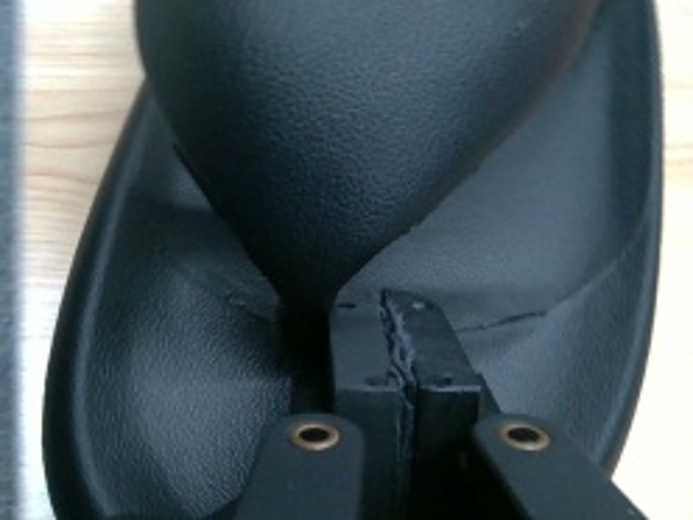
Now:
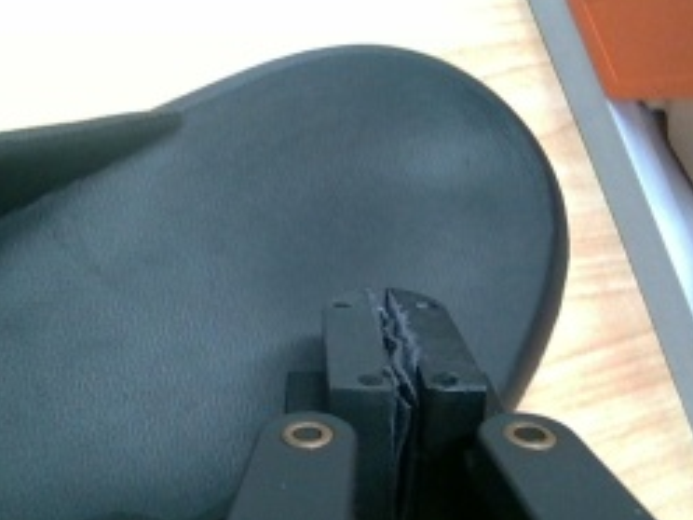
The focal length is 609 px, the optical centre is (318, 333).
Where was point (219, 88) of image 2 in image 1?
out of view
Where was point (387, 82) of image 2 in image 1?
out of view
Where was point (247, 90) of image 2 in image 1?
out of view
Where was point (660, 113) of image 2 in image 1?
out of view
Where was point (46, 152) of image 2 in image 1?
out of view
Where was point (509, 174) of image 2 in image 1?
out of view
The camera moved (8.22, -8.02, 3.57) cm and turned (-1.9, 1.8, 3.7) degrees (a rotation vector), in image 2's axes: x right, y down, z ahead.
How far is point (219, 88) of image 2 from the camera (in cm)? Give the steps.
Same point in image 1: out of view, so can't triangulate
Estimated depth ≈ 14.2 cm
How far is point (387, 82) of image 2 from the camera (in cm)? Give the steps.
Same point in image 1: out of view, so can't triangulate
Estimated depth ≈ 15.2 cm
